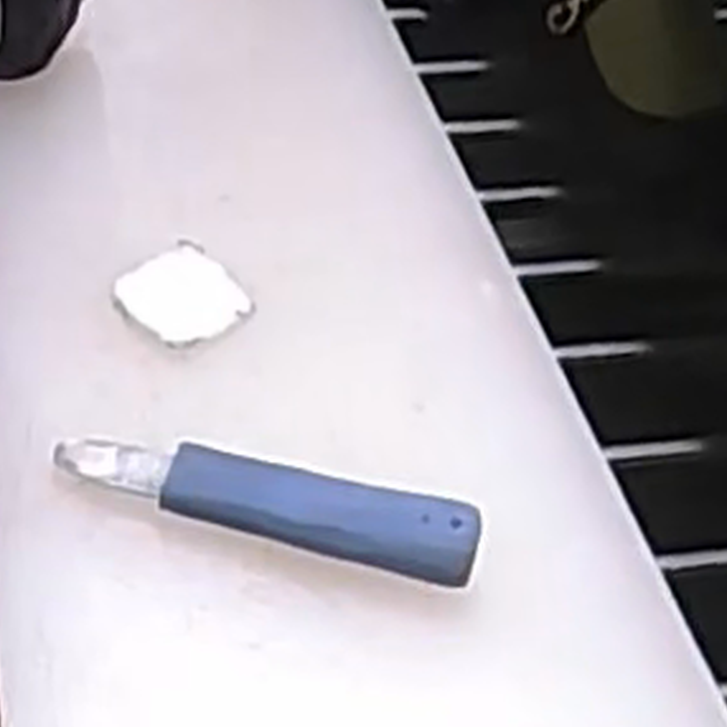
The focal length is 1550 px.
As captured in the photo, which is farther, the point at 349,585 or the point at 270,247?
the point at 270,247

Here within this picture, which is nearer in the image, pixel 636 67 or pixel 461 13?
pixel 636 67

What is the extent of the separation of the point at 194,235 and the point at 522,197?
0.241 m

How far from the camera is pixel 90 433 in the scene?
591 mm

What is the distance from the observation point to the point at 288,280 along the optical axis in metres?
0.692

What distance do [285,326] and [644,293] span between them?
254 millimetres

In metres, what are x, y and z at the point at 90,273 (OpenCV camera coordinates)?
(-0.119, -0.039, 0.668)

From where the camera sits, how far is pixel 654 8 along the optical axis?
0.867 meters

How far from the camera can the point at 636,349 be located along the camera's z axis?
2.522 feet

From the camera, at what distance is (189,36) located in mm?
842

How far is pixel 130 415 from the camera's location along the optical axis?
1.965ft

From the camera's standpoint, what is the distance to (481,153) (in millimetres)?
918

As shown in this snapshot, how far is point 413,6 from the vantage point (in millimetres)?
979

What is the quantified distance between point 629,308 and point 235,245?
0.800ft

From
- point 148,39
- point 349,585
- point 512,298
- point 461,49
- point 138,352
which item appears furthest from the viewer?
point 461,49

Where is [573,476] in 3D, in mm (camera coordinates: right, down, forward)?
(80, 43, 617)

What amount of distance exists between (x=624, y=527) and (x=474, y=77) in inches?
16.62

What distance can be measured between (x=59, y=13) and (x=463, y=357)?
26.0cm

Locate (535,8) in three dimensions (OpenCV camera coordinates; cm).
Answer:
(10.0, -20.9, 92.3)

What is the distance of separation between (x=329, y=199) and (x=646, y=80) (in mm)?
212

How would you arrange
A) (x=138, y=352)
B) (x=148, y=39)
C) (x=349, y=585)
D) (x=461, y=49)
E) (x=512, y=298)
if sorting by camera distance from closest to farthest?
(x=349, y=585) < (x=138, y=352) < (x=512, y=298) < (x=148, y=39) < (x=461, y=49)

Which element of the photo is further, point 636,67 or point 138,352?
point 636,67

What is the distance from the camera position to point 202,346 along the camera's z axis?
64.2 centimetres
